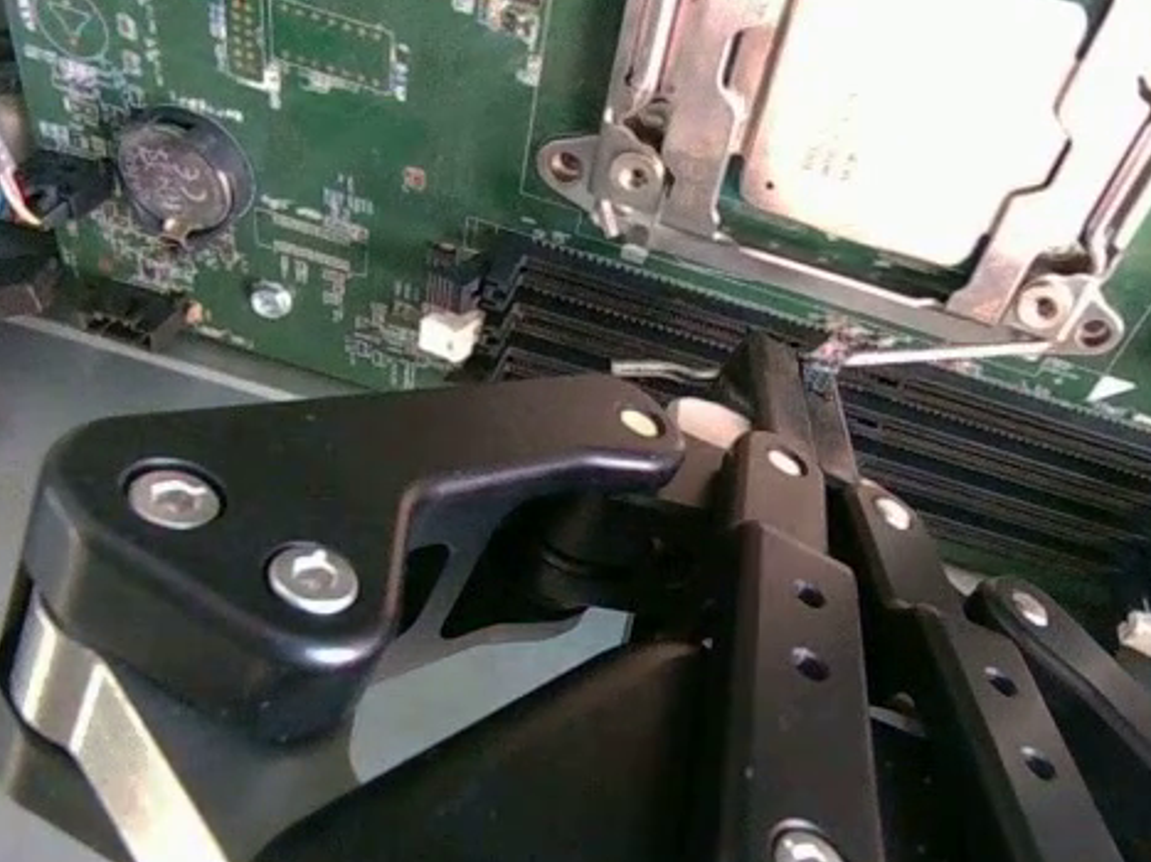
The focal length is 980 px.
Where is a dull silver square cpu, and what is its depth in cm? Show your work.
Position in the image: (910, 92)
Edge pixels: (774, 58), (1060, 148)
Size in pixels = √((1060 − 774)² + (148 − 58)²) = 300 px
True size ≈ 4.3 cm
Depth = focal length × true size ÷ size in pixels = 980 × 4.3 ÷ 300 = 14.0 cm
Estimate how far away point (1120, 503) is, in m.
0.188
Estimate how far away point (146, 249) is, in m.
0.188
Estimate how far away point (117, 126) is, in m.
0.171
